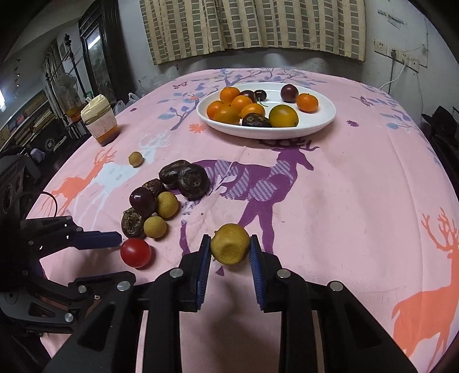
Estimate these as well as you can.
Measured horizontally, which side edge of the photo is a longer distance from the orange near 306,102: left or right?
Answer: left
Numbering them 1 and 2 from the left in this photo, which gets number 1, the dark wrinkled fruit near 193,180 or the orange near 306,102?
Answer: the dark wrinkled fruit
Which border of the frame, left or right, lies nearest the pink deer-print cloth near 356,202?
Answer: right
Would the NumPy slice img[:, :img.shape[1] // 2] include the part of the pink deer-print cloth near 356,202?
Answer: no
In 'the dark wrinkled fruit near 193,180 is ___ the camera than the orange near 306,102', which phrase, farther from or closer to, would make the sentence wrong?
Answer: farther from
